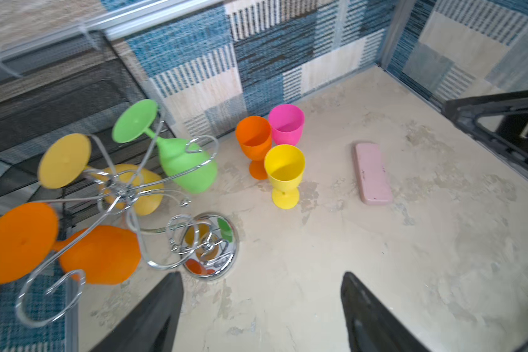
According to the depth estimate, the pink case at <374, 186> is five hundred thirty millimetres from the camera.
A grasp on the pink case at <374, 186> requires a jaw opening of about seventy-five millimetres.
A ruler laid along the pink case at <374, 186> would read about one hundred sixty-six millimetres.
